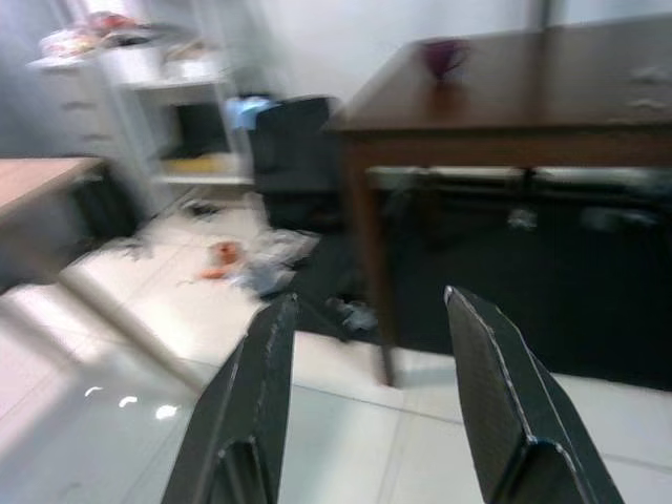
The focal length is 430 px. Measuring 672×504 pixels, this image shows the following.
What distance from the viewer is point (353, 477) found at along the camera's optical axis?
858 millimetres

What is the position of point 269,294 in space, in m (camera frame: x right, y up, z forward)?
(-0.221, -0.137, 1.343)

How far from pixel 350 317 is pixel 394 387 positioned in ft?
0.79

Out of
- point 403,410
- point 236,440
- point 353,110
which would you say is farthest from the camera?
point 403,410

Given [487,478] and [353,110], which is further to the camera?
[353,110]

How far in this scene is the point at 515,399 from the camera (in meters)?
0.07

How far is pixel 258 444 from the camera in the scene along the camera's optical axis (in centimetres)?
7.2

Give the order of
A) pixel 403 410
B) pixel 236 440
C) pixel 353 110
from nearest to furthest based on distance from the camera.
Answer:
pixel 236 440 < pixel 353 110 < pixel 403 410

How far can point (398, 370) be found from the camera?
1.05 m

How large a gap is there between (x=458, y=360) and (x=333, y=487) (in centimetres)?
86.9

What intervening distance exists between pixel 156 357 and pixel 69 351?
61.8 centimetres

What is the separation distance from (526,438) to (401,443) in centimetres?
91.7

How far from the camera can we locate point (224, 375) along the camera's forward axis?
0.08 metres

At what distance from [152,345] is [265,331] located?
2.908 feet

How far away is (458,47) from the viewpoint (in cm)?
79.5

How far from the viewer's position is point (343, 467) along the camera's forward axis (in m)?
0.88

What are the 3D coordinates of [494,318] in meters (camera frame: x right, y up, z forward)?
(0.032, -0.014, 0.088)

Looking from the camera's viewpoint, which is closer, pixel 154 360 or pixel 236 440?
pixel 236 440

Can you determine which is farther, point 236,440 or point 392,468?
point 392,468

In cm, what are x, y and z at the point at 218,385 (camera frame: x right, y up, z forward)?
(-2.3, -2.6, 8.1)

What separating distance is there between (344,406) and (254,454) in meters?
0.97

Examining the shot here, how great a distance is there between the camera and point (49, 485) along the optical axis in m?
0.94

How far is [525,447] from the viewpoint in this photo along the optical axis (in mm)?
68
